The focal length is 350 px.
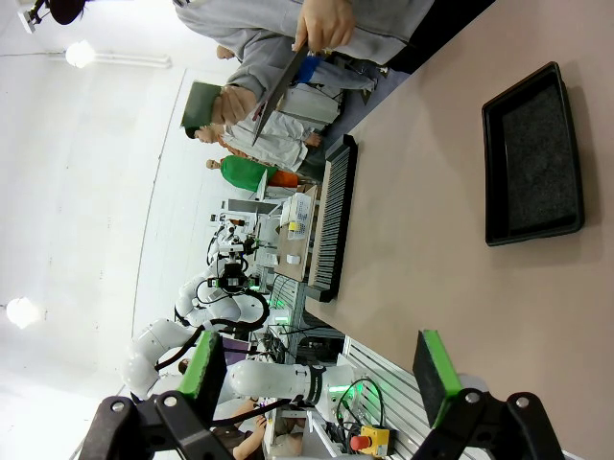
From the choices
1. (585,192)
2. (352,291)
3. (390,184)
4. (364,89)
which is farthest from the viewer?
(364,89)

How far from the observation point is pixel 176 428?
8.2cm

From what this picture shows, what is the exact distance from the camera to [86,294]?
4783 mm

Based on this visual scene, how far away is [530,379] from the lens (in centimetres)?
28.7

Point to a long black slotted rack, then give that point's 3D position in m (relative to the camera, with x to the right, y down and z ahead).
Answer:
(336,220), at (0.078, -0.049, 0.983)

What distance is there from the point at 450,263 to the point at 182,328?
2.932 feet

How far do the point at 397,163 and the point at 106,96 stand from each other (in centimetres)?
590.7

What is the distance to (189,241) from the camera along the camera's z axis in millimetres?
5499

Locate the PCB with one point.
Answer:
(202,106)

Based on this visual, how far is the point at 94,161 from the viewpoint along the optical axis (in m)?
4.743

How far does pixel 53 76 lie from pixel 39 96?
431 mm

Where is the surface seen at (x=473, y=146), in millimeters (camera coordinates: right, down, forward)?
(242, -136, 456)

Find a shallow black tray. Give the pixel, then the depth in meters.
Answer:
(534,158), 0.322 meters

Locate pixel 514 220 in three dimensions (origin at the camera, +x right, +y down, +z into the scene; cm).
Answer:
(23.6, -2.0, 34.8)

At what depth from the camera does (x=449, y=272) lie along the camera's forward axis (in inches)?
18.74

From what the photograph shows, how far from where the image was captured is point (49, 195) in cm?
438.3

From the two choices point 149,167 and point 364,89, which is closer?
point 364,89

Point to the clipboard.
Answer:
[279, 91]

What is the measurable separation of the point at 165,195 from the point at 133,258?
3.859 ft

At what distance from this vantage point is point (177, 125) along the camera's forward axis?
545.4 centimetres

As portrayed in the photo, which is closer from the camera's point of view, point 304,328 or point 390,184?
point 390,184
